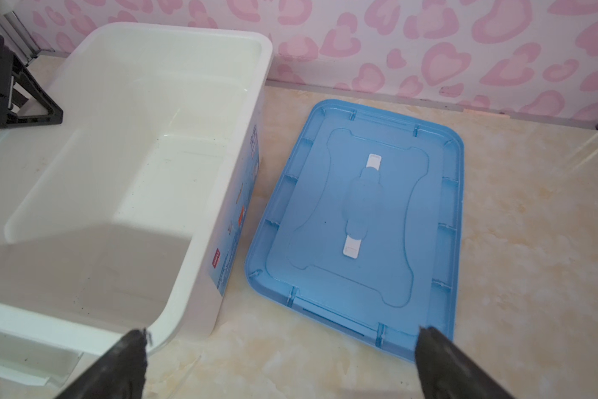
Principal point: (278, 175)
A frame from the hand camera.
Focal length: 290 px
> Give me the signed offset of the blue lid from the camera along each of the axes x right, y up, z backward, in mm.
[95, -86, -363]
